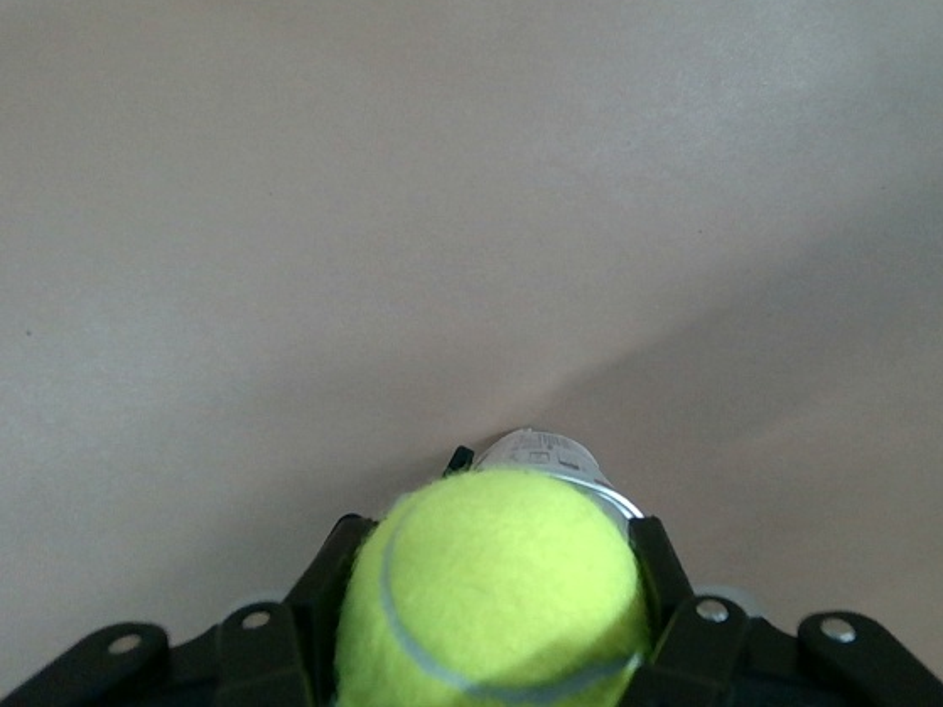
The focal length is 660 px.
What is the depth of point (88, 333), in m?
0.353
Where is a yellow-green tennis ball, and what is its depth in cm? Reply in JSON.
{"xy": [493, 596], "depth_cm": 11.1}
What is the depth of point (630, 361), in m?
0.371
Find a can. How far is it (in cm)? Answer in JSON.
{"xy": [549, 453], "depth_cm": 32.8}
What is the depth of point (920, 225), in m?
0.374
